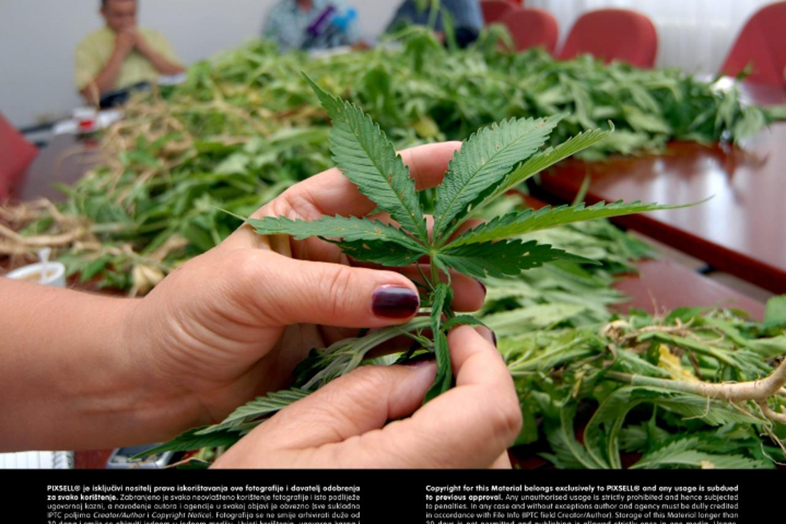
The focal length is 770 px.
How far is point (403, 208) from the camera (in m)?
0.522
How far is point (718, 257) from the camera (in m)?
0.907
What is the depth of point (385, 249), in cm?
52.8
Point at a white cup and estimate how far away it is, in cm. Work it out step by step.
Location: (39, 269)
Endpoints: (6, 274), (64, 274)
Span in the image = 64 - 6 = 58 px
True span ~ 7.0 cm
Distance = focal length * true span / span in the image = 770 * 7.0 / 58 = 92.9 cm
